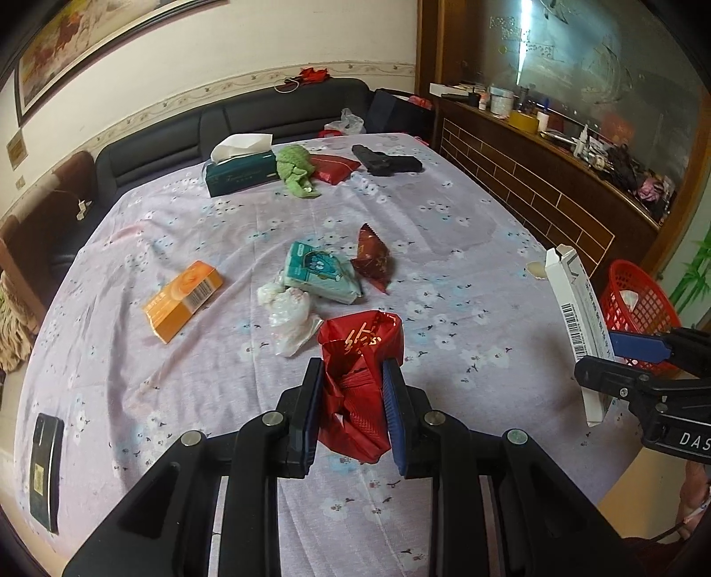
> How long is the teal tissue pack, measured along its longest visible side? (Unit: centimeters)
8.1 cm
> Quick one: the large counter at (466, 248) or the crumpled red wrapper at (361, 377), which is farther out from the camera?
The large counter
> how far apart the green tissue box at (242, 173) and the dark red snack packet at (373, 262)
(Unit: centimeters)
34.4 cm
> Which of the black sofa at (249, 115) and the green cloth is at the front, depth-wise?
The green cloth
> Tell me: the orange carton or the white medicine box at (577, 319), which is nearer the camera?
The white medicine box
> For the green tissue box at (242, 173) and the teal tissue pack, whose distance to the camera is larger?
The green tissue box
